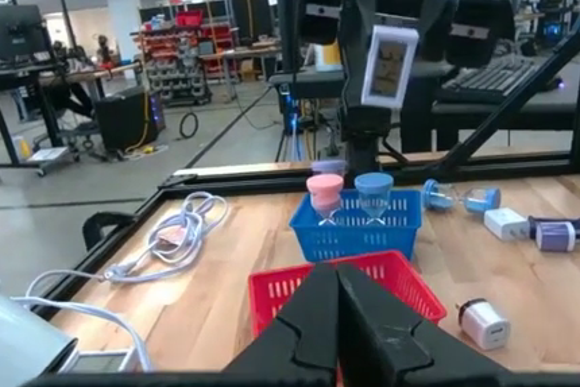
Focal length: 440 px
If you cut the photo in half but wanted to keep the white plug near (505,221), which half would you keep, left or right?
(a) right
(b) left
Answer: (a)
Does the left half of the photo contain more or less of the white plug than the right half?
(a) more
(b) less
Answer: (b)
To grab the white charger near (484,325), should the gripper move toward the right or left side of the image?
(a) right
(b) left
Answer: (a)
